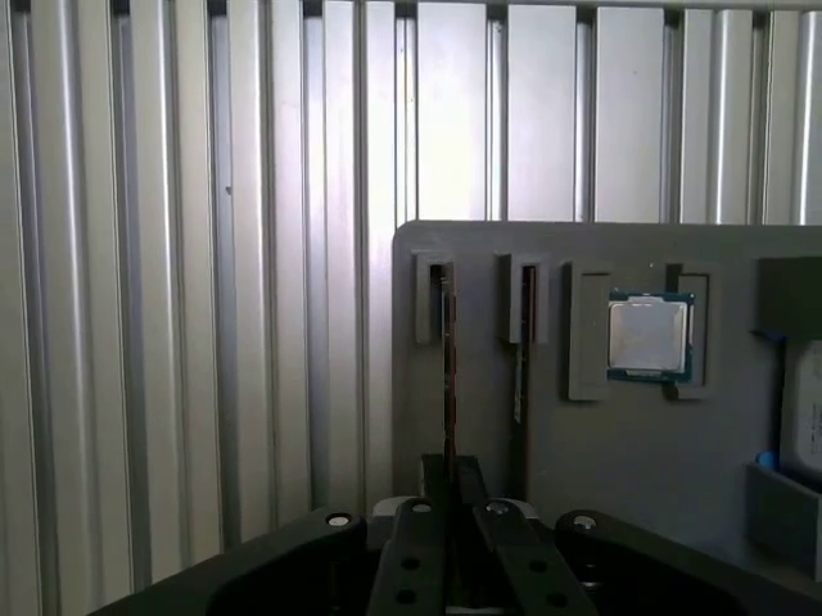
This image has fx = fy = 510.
the square silver processor chip seen at column 649, row 343 ↔ the grey parts holder seen at column 651, row 454 distance: 2 inches
